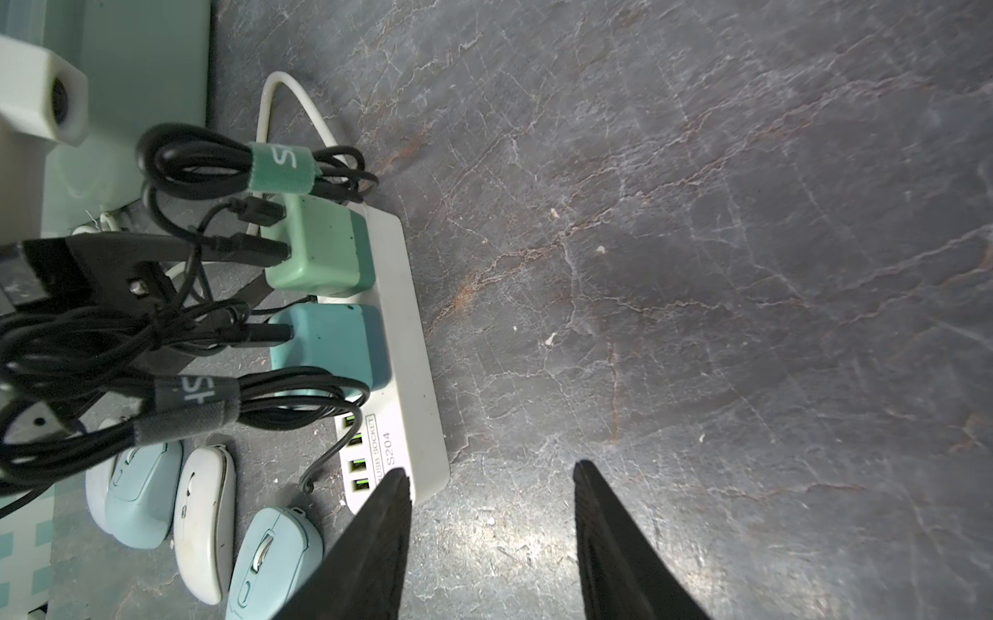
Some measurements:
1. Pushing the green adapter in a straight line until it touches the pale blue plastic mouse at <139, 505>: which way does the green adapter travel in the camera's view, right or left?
Left
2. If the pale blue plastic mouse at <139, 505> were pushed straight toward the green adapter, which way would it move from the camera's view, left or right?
Right
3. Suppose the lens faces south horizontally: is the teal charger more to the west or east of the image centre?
East
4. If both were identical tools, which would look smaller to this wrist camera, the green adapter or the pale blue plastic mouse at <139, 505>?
The pale blue plastic mouse
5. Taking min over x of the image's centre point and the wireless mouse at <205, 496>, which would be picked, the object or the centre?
The object
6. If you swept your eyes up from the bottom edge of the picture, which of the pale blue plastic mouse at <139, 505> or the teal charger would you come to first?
The pale blue plastic mouse
